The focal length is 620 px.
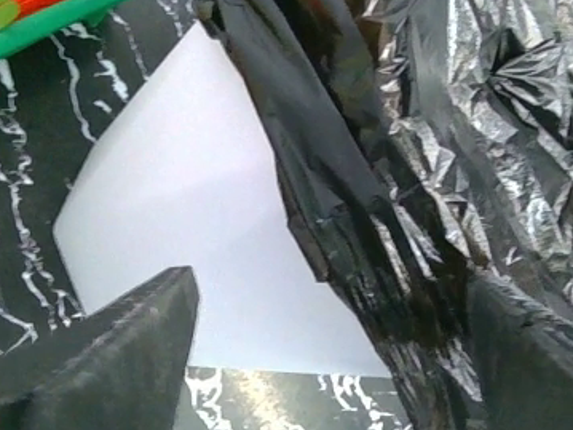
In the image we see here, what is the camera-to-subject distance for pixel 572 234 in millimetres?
201

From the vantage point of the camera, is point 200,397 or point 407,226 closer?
point 407,226

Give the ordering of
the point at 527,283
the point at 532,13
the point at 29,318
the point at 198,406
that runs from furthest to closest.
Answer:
the point at 198,406 → the point at 29,318 → the point at 532,13 → the point at 527,283

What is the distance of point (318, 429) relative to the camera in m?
0.466

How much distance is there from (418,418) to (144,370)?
3.28 inches

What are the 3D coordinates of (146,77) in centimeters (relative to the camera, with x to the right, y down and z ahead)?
(-9.8, -9.7, 44.6)

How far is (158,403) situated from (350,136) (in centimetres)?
7.3

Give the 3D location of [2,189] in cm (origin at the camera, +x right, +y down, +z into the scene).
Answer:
(-16.2, -1.5, 36.7)

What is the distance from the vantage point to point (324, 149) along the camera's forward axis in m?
0.153

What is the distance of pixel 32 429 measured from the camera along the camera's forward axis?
7.3 cm

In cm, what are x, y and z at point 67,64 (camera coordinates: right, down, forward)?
(-14.0, -9.7, 41.1)

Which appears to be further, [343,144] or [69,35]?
[69,35]

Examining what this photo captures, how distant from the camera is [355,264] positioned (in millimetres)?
152

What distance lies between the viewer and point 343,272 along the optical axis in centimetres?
15.1

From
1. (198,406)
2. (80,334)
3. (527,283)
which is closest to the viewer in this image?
(80,334)

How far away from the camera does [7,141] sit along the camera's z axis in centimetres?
37.6

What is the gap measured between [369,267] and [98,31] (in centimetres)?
34.3

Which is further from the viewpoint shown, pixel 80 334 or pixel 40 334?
pixel 40 334

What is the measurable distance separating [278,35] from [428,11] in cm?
4.3

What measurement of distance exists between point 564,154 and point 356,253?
11.8cm

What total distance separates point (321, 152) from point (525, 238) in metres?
0.076

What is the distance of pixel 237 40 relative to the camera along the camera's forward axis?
6.62 inches

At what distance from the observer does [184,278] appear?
14.1 centimetres
